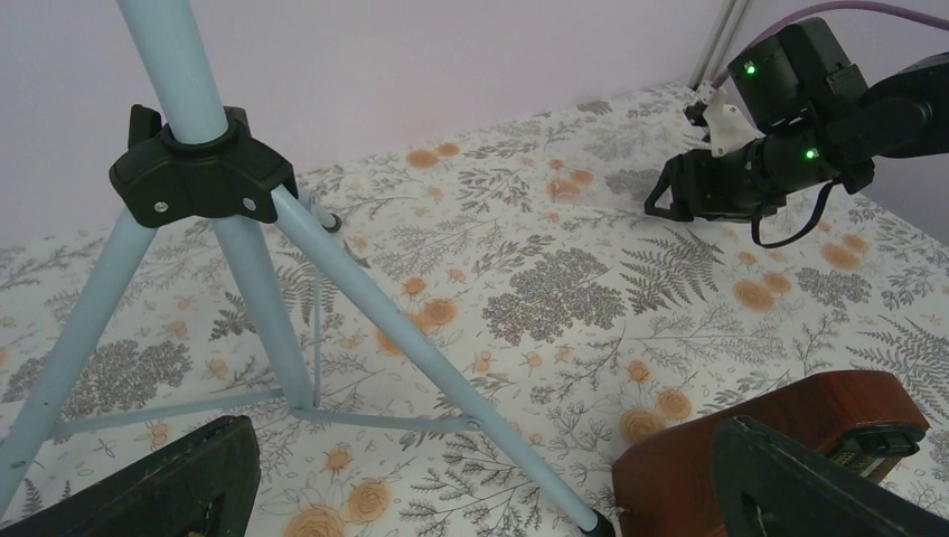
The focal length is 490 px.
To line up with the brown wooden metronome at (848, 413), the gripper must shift right.
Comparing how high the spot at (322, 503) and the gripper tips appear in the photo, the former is lower.
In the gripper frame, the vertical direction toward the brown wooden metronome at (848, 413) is down.
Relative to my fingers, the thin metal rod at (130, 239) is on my left.
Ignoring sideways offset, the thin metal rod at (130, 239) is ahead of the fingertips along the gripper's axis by 9.8 centimetres.
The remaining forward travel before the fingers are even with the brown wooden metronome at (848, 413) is 7.8 centimetres.
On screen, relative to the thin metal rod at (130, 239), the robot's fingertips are lower.
